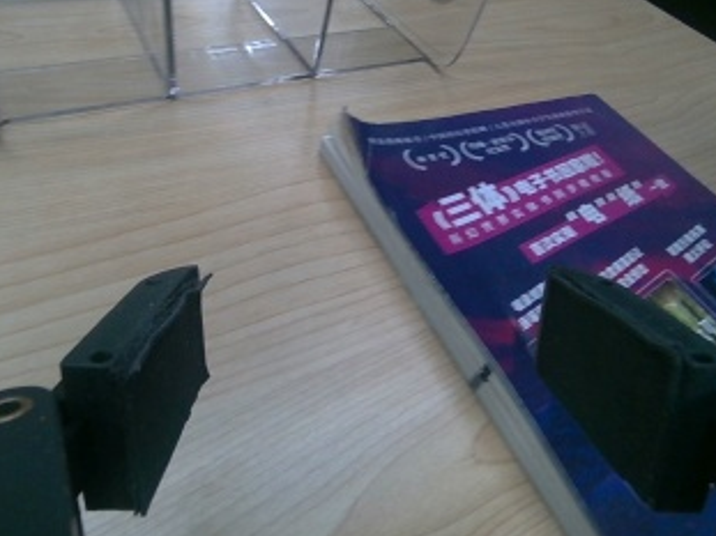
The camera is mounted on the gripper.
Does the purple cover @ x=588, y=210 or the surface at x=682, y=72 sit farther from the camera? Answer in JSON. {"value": "surface at x=682, y=72"}
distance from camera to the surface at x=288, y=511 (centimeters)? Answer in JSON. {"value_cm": 14.0}
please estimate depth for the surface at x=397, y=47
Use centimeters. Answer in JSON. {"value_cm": 31.1}
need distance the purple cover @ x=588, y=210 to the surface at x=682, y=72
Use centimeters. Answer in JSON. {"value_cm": 21.3}
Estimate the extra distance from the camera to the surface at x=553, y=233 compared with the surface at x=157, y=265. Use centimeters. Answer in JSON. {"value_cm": 4.0}
